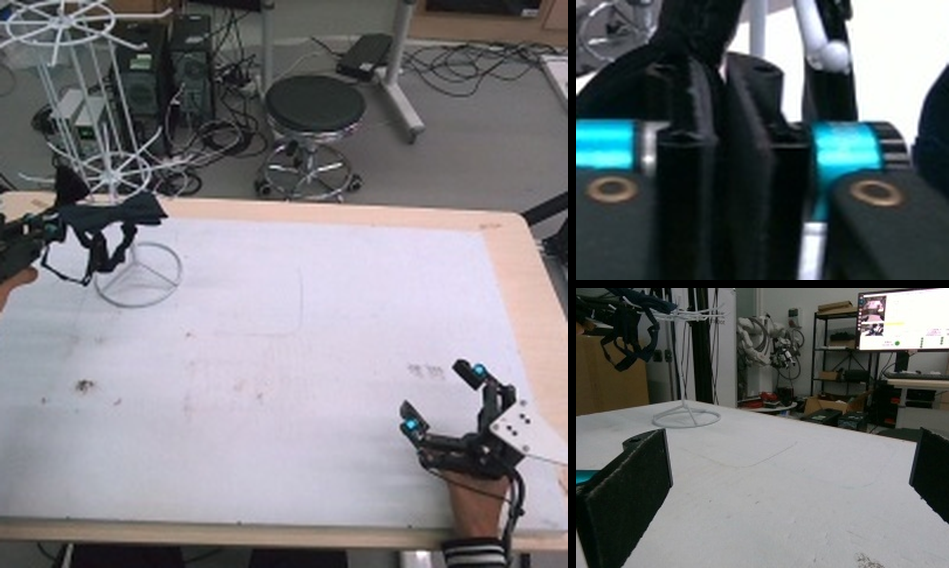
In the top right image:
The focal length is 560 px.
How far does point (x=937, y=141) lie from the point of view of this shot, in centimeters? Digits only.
16.5
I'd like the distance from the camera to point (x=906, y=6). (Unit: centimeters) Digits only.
48.5
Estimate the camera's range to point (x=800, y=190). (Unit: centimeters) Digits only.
8.1
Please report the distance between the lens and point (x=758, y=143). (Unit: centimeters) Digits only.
7.8
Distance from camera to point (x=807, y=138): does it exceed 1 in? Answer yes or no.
Yes
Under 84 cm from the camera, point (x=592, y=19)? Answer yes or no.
No
